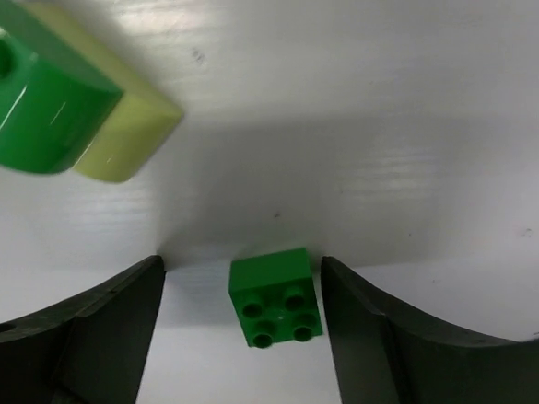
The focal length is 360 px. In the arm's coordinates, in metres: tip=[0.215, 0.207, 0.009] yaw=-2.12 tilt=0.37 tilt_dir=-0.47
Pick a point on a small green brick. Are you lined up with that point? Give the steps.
Small green brick: pixel (270, 285)
Where the gripper would land: (240, 264)
Offset right in the image ≈ 0.013 m
Offset up in the image ≈ 0.004 m
Image right, in the arm's axes = (cos(yaw), sin(yaw)) = (cos(-2.12), sin(-2.12)) = (-0.522, -0.853)
Image up, in the arm's axes = (-sin(yaw), cos(yaw)) = (0.853, -0.522)
Move = offset right × image right + offset up × image up = 0.013 × (-0.522, -0.853) + 0.004 × (0.853, -0.522) = (-0.003, -0.013) m
Goal = tip + move = (0.215, 0.207) + (-0.003, -0.013) = (0.212, 0.194) m
Length of the move = √((-0.003)² + (-0.013)²) = 0.013 m
Lined up (within 0.02 m)? 0.013 < 0.02, so yes
